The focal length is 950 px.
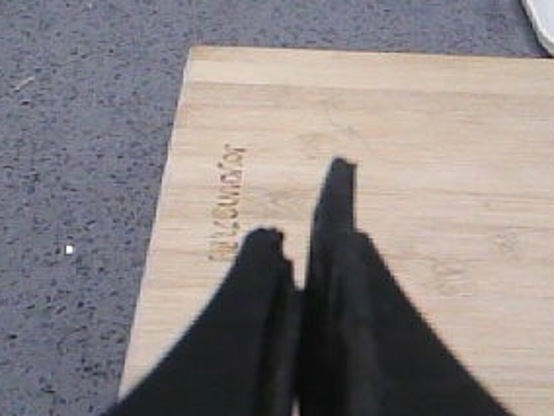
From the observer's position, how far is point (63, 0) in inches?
20.65

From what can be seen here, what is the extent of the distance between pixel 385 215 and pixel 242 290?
0.259m

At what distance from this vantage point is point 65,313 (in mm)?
339

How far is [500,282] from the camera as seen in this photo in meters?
0.333

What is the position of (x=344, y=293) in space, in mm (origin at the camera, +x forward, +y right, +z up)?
(104, 7, -9)

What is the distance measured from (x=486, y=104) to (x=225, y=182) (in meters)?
0.129

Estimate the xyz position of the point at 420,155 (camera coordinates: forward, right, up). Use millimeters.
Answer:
(390, 59, 21)

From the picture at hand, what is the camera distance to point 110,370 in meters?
0.320

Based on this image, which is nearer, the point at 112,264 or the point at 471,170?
the point at 112,264

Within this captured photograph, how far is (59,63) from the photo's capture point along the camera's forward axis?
0.471 m

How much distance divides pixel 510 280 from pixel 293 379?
23.6cm

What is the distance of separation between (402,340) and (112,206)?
11.88 inches

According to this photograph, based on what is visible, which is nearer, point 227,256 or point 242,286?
point 242,286

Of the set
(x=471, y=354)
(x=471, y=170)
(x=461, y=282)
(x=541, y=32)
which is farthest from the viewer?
(x=541, y=32)

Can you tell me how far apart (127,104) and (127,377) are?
175 millimetres

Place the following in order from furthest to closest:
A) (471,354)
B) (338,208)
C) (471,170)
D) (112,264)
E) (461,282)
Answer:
(471,170) > (112,264) > (461,282) > (471,354) > (338,208)

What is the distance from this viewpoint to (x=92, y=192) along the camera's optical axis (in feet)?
1.286

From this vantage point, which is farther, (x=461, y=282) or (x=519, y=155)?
(x=519, y=155)

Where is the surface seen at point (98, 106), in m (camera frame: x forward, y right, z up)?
(0.441, -0.082, 0.047)

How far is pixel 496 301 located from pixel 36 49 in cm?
27.3

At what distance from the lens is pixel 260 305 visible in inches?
3.96

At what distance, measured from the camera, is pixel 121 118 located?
1.425 feet

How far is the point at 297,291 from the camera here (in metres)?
0.124
